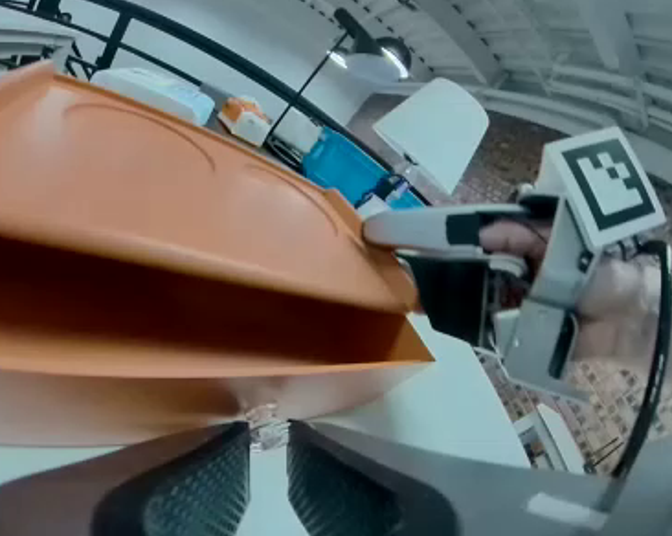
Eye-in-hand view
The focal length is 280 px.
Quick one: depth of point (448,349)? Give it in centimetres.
about 46.8 cm

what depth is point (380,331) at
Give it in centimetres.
about 20.0 cm

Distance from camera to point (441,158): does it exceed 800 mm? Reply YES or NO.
NO

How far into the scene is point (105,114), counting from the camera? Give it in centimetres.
about 9.5 cm

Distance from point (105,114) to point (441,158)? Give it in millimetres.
about 562 mm

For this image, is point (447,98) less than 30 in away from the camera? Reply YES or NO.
YES

